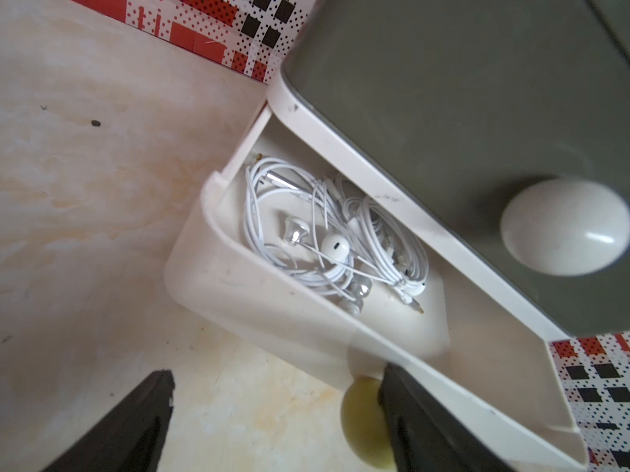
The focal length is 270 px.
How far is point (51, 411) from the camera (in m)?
0.13
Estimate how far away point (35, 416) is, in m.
0.13
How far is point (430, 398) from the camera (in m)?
0.08
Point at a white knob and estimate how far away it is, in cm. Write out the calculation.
Pixel: (568, 225)
Endpoints: (567, 179), (567, 275)
Size in pixels = 275 - 179 = 96 px
Physical size: about 2.8 cm
Distance = focal length * physical size / size in pixels = 270 * 2.8 / 96 = 7.9 cm
